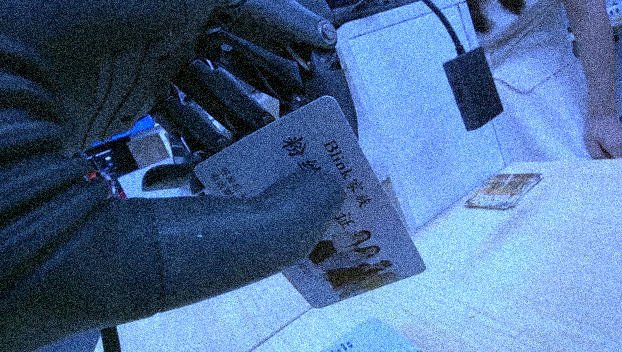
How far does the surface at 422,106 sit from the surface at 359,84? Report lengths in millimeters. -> 90
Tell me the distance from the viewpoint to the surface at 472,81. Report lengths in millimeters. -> 282
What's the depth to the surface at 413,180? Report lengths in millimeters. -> 369
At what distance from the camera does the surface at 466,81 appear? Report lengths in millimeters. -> 280
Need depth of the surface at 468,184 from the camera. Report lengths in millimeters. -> 408
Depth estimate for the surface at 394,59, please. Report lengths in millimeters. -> 355
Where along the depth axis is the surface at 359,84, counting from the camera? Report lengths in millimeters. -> 339
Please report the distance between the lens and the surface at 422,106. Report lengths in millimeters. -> 374
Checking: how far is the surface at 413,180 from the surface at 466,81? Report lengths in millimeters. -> 127
